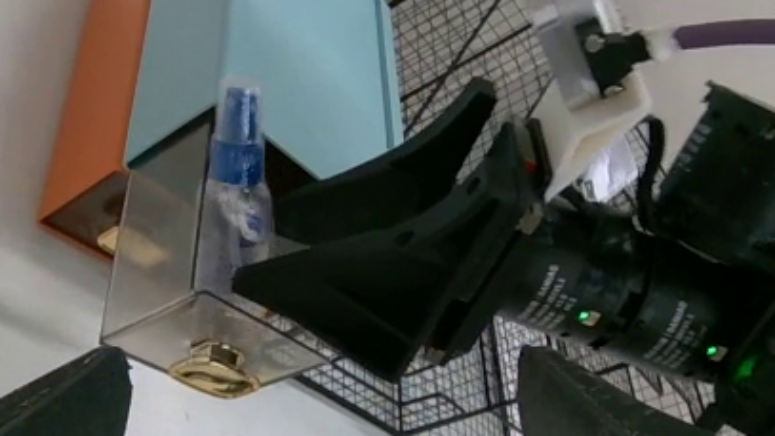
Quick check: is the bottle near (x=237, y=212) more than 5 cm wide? No.
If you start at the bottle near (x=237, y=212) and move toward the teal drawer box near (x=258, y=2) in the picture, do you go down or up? Up.
